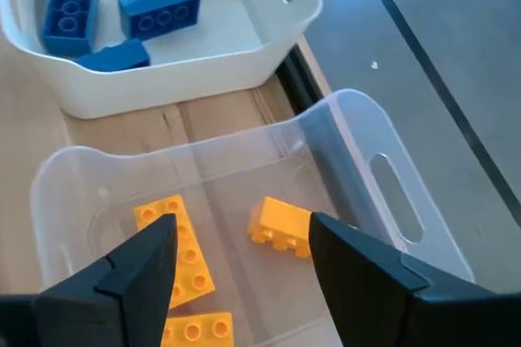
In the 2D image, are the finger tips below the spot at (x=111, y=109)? Yes.
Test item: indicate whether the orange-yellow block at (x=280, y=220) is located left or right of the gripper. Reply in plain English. Looks like right.
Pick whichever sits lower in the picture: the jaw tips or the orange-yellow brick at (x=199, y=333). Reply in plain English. In the picture, the orange-yellow brick at (x=199, y=333) appears lower than the jaw tips.
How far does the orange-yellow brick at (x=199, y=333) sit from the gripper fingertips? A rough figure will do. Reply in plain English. 0.11 m.
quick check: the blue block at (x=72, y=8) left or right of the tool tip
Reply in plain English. Left, no doubt.
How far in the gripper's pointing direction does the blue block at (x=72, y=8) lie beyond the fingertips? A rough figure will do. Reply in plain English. The blue block at (x=72, y=8) is 0.19 m ahead.
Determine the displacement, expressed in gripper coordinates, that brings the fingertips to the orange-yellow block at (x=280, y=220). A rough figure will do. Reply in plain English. The gripper should go 0.03 m to the right, 0.05 m down and 0.09 m forward.
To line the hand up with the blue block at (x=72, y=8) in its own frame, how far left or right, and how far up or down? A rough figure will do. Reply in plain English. In the end effector's frame, pointing the fingers straight at the blue block at (x=72, y=8) calls for a shift of 0.12 m to the left and 0.08 m up.
